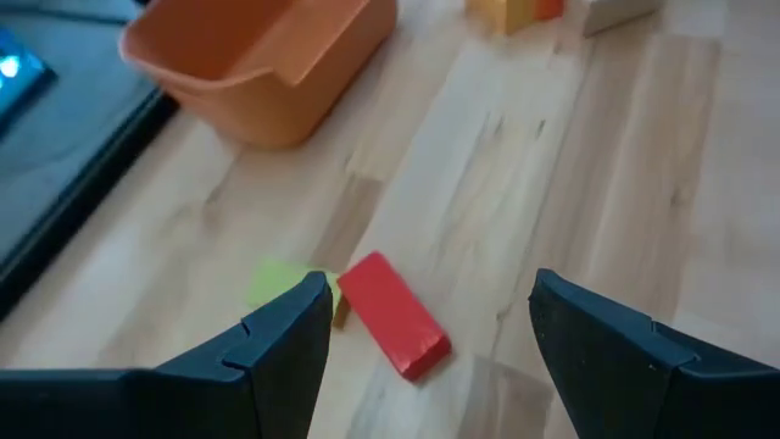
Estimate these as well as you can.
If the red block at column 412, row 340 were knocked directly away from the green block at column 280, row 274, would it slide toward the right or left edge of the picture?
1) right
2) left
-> 1) right
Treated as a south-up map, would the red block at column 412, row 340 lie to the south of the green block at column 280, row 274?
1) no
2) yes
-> 1) no
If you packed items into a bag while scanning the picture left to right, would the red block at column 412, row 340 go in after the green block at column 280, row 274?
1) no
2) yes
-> 2) yes
